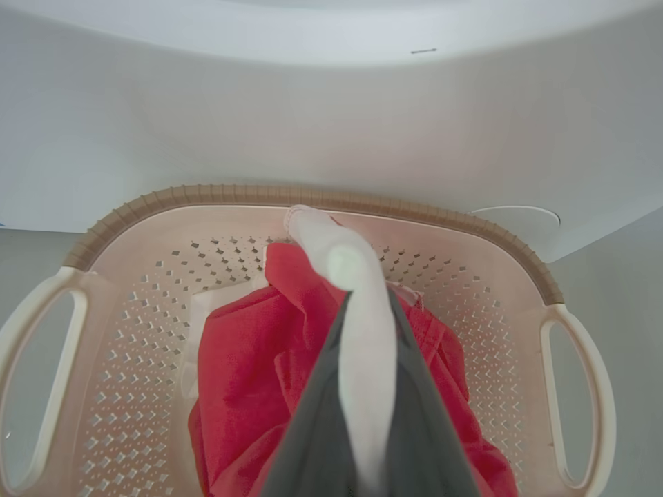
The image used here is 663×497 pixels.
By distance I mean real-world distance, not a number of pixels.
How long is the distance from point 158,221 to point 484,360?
0.822ft

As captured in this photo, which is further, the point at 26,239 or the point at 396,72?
the point at 26,239

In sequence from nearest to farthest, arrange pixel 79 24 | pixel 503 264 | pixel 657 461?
pixel 79 24 < pixel 503 264 < pixel 657 461

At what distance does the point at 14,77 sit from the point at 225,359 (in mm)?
183

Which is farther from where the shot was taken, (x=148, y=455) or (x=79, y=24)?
(x=148, y=455)

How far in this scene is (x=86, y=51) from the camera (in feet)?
0.466

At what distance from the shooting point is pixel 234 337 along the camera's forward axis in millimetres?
233

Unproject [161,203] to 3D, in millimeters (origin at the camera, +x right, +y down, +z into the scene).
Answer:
(-110, -30, 232)

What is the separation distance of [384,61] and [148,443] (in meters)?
0.310

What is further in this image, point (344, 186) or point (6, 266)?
point (6, 266)

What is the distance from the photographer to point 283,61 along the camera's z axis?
0.467ft

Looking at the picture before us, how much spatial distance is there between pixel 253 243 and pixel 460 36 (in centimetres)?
18.9

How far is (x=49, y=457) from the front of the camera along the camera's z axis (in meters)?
0.206

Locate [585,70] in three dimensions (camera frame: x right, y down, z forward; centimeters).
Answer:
(10.5, -7.4, 12.4)

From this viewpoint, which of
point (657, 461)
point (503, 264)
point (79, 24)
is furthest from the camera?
point (657, 461)

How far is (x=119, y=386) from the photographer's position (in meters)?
0.255

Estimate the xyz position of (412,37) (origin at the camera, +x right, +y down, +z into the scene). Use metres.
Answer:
(0.033, -0.086, 0.131)

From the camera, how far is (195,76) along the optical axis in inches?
5.90

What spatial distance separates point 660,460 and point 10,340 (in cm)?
56.8

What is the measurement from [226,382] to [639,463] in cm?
42.7

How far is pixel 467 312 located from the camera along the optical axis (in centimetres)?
25.6

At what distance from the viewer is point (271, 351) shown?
0.231 metres

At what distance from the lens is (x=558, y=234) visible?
28.6 cm
